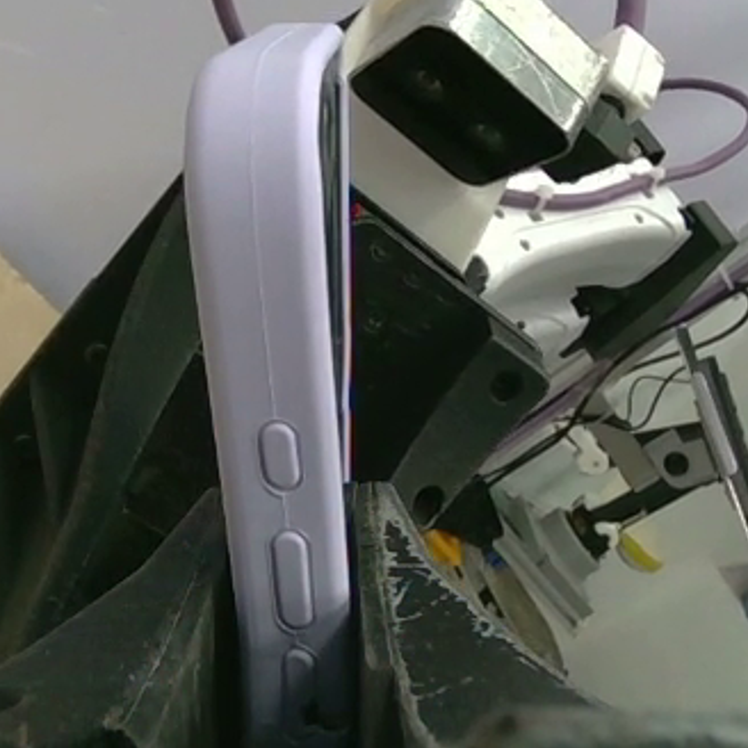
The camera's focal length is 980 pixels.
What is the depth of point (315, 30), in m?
0.091
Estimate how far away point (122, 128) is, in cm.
72.4
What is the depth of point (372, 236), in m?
0.223
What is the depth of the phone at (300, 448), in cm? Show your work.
Real span ~ 1.2 cm
Opposite edges: (218, 451), (348, 447)
Apparent span = sqrt((348 - 218)**2 + (451 - 447)**2) = 130 px
Depth = focal length * real span / apparent span = 980 * 1.2 / 130 = 9.0 cm
